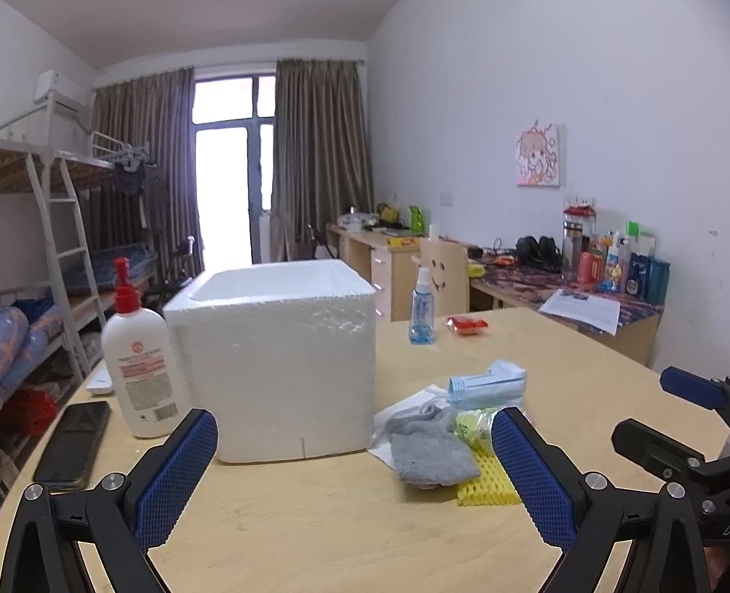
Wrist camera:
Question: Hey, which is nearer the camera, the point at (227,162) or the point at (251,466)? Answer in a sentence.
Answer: That's the point at (251,466).

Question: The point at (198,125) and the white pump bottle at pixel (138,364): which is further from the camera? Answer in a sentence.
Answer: My answer is the point at (198,125).

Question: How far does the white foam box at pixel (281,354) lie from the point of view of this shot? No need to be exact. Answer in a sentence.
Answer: It's roughly 26 centimetres from the lens.

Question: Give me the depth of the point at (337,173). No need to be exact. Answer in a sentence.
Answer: It's about 359 centimetres away.

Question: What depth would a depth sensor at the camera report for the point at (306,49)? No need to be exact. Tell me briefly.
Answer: Somewhere near 310 centimetres.

